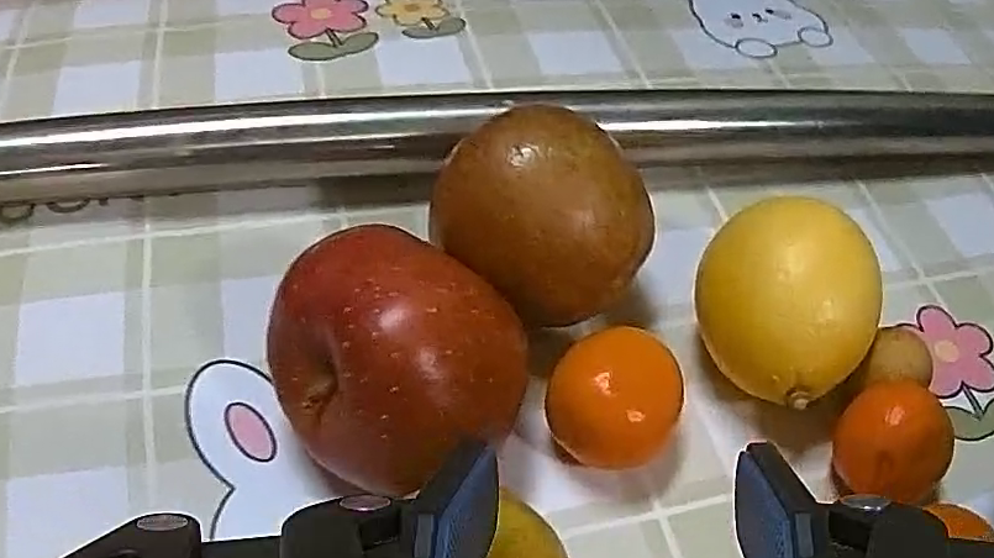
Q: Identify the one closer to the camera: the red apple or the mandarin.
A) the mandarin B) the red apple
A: B
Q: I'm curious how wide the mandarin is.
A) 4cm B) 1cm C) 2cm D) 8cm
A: A
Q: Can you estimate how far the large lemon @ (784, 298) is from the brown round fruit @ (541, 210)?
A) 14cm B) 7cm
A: B
